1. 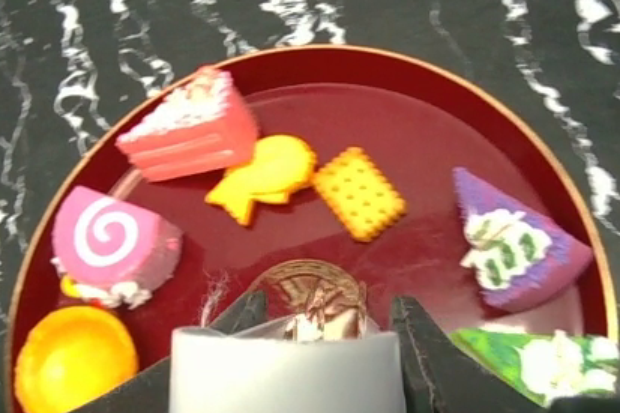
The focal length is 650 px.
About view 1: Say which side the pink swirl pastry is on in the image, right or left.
left
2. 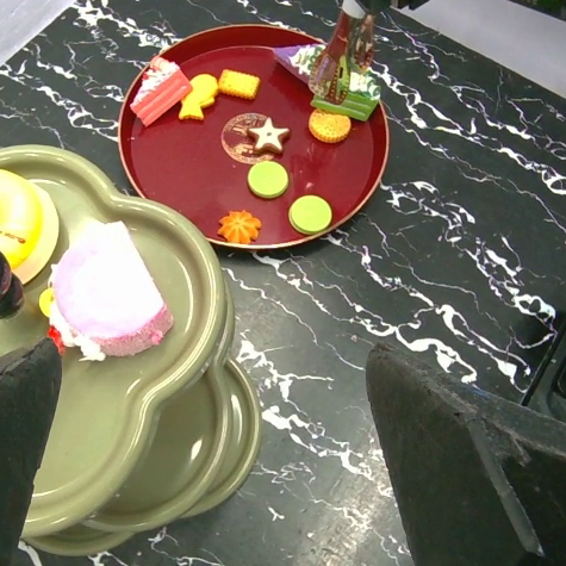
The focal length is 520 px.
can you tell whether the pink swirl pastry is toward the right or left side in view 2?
left
